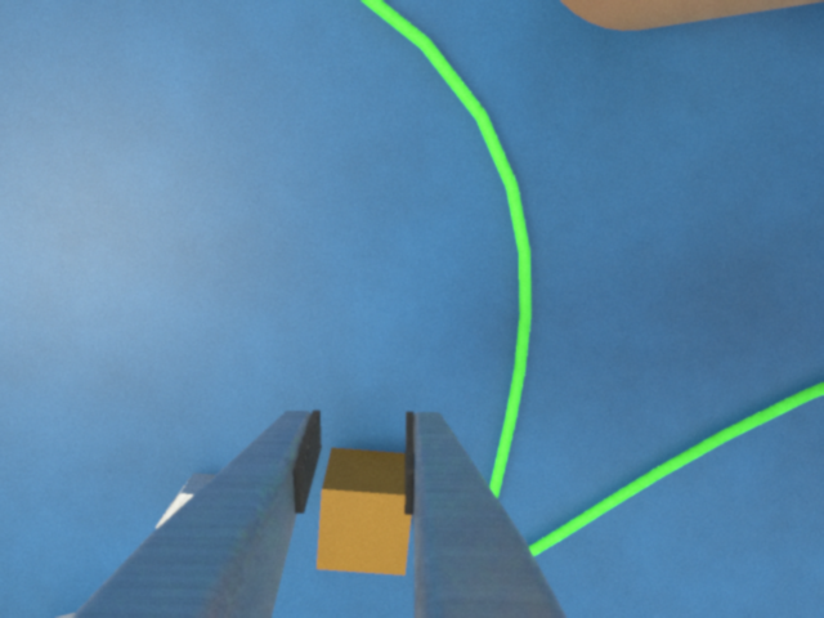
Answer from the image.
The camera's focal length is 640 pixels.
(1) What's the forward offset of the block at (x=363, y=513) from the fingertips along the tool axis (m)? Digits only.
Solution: 0.032
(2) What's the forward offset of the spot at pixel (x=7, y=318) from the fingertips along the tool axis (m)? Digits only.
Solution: 0.060
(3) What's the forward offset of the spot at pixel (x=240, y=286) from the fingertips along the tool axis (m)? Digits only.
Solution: 0.062
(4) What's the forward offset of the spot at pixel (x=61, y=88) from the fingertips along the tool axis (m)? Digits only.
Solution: 0.064
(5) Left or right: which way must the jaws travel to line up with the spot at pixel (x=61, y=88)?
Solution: left
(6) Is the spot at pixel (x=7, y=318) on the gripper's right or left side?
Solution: left
